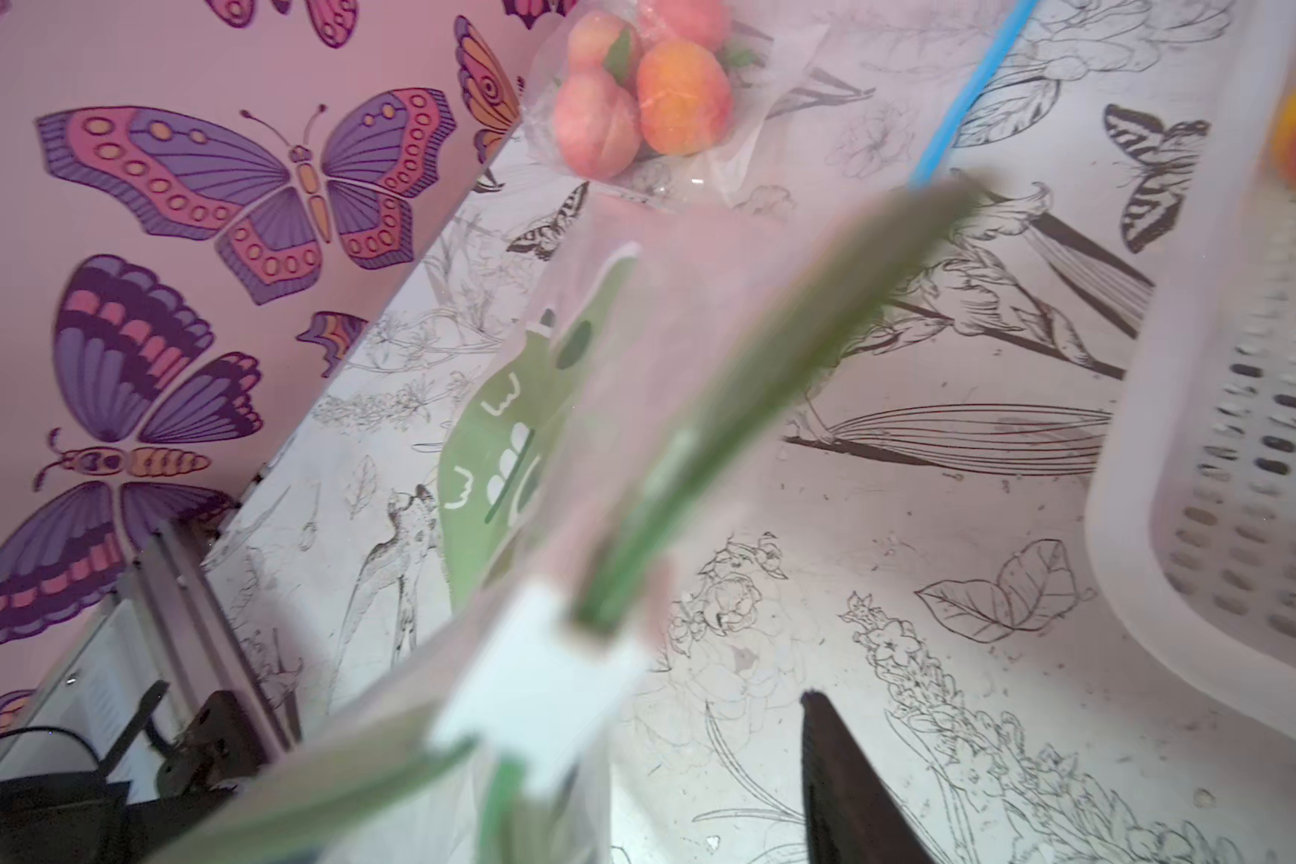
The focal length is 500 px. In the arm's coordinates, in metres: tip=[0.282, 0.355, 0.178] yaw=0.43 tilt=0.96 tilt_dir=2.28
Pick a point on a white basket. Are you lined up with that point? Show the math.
White basket: pixel (1260, 523)
Where the gripper would land, going straight down: (834, 709)
Offset right in the picture: about 0.174 m
Offset up in the picture: about 0.065 m
Picture right, in the arm's axes = (cos(yaw), sin(yaw)) = (cos(0.43), sin(0.43)) = (0.909, 0.417)
Picture up, in the arm's axes = (-sin(yaw), cos(yaw)) = (-0.417, 0.909)
Move = offset right * picture right + offset up * picture up = 0.174 * (0.909, 0.417) + 0.065 * (-0.417, 0.909) = (0.131, 0.132) m
New position = tip + move = (0.282, 0.355) + (0.131, 0.132) = (0.413, 0.487) m
Length of the move = sqrt(0.131^2 + 0.132^2) = 0.186 m
Lined up (within 0.02 m)? 0.186 >= 0.02, so no
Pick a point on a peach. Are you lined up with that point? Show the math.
Peach: pixel (683, 88)
Where the gripper would land, going straight down: (834, 709)
Offset right in the picture: about -0.060 m
Offset up in the picture: about 0.362 m
Picture right, in the arm's axes = (cos(yaw), sin(yaw)) = (cos(0.43), sin(0.43)) = (0.909, 0.417)
Picture up, in the arm's axes = (-sin(yaw), cos(yaw)) = (-0.417, 0.909)
Move = offset right * picture right + offset up * picture up = -0.060 * (0.909, 0.417) + 0.362 * (-0.417, 0.909) = (-0.205, 0.304) m
New position = tip + move = (0.282, 0.355) + (-0.205, 0.304) = (0.077, 0.659) m
Length of the move = sqrt((-0.205)^2 + 0.304^2) = 0.367 m
Lined up (within 0.02 m)? 0.367 >= 0.02, so no
